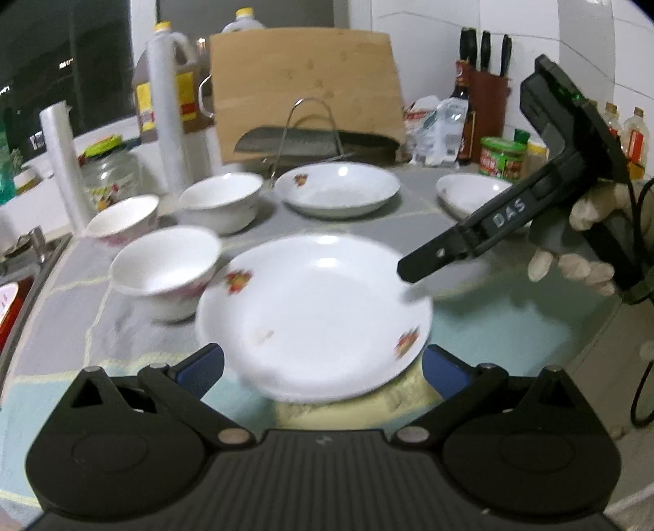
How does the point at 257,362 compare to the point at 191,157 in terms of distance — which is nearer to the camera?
the point at 257,362

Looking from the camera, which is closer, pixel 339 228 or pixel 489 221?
pixel 489 221

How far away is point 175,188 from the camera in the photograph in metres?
0.464

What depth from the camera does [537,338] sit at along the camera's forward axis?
22.2 cm

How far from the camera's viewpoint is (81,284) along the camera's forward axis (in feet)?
0.977

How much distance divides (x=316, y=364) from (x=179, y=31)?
642 mm

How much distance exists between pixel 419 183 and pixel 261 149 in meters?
0.280

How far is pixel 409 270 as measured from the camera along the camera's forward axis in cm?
19.8

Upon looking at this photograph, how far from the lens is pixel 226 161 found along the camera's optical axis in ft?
1.520

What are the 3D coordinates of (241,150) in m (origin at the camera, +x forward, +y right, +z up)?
(0.463, -0.139, 0.203)

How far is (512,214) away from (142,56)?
0.627 meters

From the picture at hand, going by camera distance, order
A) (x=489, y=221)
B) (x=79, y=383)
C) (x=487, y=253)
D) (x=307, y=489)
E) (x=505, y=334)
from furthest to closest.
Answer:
(x=487, y=253)
(x=505, y=334)
(x=489, y=221)
(x=79, y=383)
(x=307, y=489)

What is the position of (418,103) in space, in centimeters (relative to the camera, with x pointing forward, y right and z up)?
(58.0, 20.6, 37.7)

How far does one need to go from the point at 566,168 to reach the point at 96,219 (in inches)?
19.47

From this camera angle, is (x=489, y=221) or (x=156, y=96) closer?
(x=489, y=221)

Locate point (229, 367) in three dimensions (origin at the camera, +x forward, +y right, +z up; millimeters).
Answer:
(183, -62, -60)

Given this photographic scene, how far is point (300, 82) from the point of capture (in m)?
0.460

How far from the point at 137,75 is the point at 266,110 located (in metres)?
0.272

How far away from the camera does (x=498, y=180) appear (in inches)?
17.57

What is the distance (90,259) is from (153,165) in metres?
0.239

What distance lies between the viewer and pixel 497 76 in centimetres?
49.8

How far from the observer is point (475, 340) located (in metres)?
0.228

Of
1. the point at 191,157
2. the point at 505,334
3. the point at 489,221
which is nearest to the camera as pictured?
the point at 489,221
